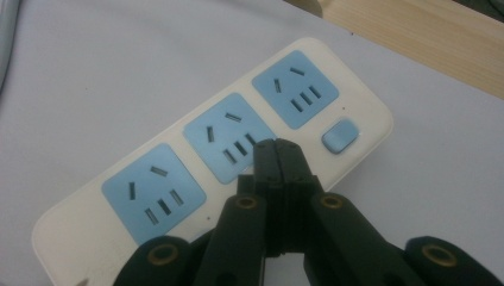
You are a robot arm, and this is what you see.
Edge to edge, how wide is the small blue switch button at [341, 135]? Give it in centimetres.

1.1

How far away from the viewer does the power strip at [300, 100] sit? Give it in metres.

0.130

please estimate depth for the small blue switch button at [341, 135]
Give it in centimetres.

12.5

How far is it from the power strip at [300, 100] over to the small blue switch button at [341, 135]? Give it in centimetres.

2.6

